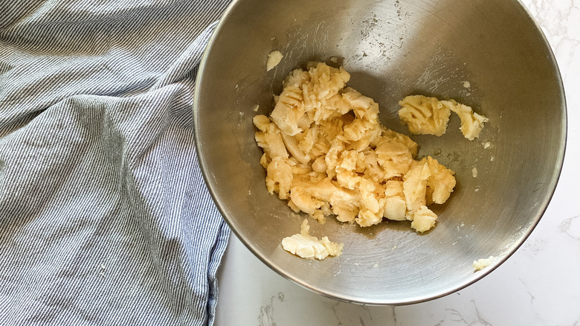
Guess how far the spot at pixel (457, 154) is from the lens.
42.7cm
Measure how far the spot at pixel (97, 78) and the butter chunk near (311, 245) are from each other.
20.8cm
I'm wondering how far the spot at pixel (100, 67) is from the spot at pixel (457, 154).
27.2cm
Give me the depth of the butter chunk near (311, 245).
40.2cm
